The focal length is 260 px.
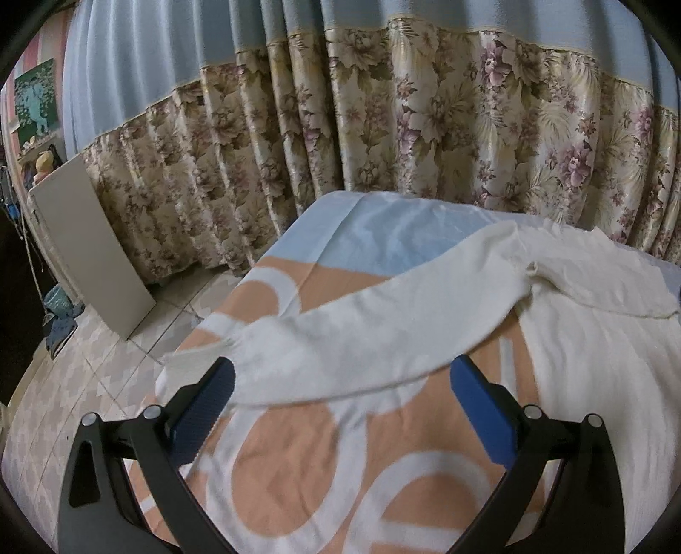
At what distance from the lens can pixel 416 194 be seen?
2.017ft

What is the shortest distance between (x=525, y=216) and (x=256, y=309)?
0.49 metres

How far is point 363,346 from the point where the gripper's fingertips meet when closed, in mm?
117

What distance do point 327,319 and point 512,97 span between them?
24.87 inches

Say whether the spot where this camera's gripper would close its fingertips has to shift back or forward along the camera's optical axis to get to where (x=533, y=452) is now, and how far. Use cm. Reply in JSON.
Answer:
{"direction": "back", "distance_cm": 8.6}

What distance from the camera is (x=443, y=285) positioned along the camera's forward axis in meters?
0.29

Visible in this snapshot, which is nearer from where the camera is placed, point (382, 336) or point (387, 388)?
point (387, 388)

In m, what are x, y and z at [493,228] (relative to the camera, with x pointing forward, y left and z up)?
(0.354, -0.238, 0.080)

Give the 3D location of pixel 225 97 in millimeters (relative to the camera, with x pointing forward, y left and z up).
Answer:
(622, 365, 577)

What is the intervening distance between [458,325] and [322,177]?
1.945ft

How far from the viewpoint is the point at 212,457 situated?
16.4cm

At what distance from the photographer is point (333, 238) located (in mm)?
386

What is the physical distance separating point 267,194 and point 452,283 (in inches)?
25.93

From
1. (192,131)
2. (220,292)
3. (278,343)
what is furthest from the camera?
(220,292)

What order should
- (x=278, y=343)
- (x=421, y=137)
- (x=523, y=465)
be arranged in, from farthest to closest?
1. (x=421, y=137)
2. (x=278, y=343)
3. (x=523, y=465)

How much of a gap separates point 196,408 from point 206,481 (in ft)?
0.51

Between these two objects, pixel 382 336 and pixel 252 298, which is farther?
pixel 252 298

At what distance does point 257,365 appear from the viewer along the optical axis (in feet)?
0.76

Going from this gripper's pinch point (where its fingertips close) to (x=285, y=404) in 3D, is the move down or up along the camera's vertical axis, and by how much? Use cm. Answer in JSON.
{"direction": "down", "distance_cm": 7.3}

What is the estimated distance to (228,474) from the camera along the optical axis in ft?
0.51

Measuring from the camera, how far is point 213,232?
1074mm

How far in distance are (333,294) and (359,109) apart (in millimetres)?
534

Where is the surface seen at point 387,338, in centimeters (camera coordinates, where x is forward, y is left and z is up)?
(24.5, -4.4, -5.6)

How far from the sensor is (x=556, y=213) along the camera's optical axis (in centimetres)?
49.5

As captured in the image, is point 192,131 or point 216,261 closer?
point 192,131

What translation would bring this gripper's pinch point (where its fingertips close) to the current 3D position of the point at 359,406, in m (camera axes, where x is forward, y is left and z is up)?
(0.070, -0.015, -0.071)

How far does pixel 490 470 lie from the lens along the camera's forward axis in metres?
0.14
